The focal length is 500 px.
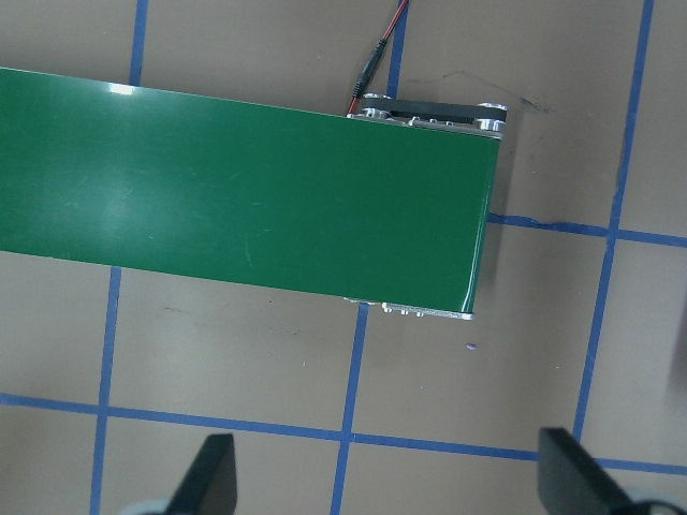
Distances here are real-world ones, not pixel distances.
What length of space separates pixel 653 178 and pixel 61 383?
62.3 cm

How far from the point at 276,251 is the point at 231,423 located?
7.93 inches

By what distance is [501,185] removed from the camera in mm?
489

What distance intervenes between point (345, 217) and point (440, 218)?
80 millimetres

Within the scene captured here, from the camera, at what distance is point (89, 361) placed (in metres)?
0.49

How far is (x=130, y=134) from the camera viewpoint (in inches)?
15.93

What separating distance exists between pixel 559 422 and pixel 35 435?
53.3 cm

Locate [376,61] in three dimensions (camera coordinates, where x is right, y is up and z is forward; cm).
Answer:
(2.7, 18.4, 46.8)

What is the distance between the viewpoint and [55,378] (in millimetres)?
491

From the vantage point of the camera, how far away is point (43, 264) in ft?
1.57

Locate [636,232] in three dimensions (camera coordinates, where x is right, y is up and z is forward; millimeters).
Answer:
(290, 25, 498)

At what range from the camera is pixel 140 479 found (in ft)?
1.65

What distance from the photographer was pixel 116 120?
40.3 cm

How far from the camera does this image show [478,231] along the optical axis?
420mm

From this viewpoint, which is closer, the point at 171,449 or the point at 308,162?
the point at 308,162

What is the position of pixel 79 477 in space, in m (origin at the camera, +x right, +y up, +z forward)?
(-0.272, -0.224, 0.501)

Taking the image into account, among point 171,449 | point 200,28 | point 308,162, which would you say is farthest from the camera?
point 171,449

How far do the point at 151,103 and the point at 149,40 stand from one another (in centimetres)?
10.2

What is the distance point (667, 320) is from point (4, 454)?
68.7cm

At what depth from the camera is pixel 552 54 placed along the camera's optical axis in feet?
1.57

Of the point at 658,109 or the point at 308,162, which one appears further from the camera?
the point at 658,109

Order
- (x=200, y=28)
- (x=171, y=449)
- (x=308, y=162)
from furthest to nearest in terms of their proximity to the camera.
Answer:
(x=171, y=449), (x=200, y=28), (x=308, y=162)

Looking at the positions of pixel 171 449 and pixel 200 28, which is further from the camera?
pixel 171 449
